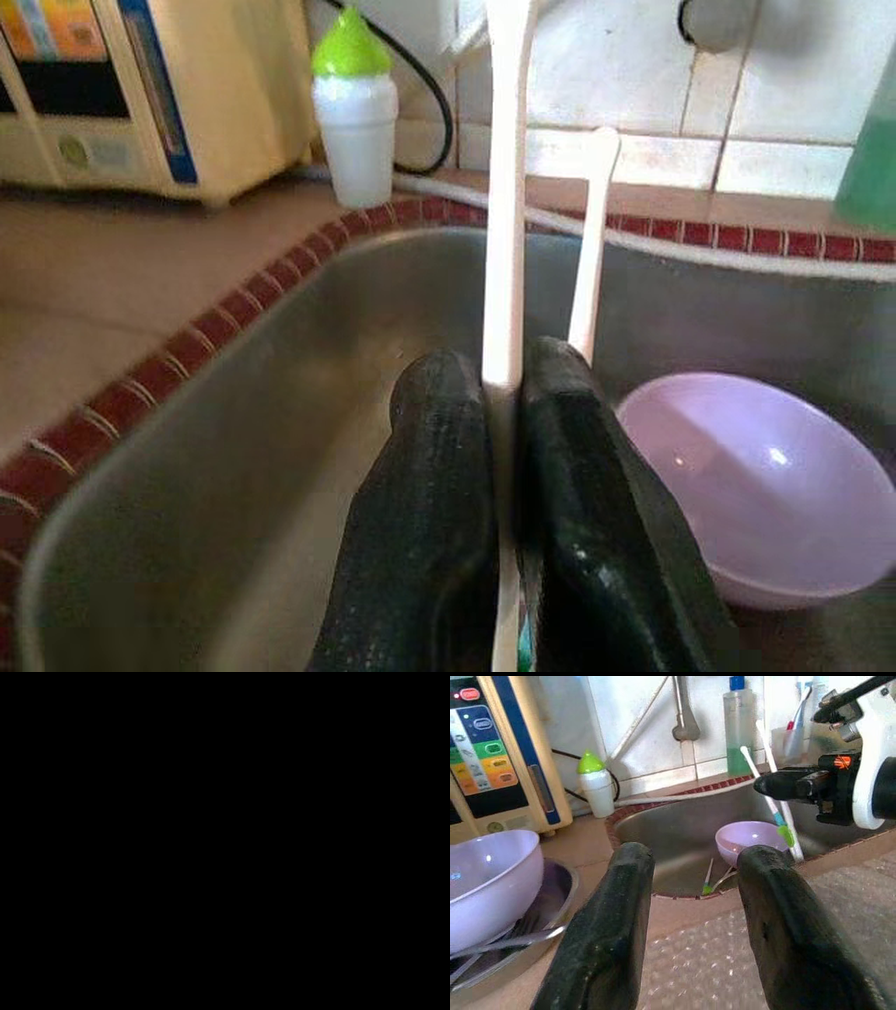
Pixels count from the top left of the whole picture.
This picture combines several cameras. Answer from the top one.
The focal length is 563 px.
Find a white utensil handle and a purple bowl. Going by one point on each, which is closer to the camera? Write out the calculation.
White utensil handle: at (504, 210), depth ≈ 8.9 cm
Purple bowl: at (765, 484), depth ≈ 32.5 cm
Depths: 8.9 < 32.5
Answer: white utensil handle
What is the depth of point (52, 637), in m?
0.164
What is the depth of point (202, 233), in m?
0.352
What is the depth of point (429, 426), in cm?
6.9
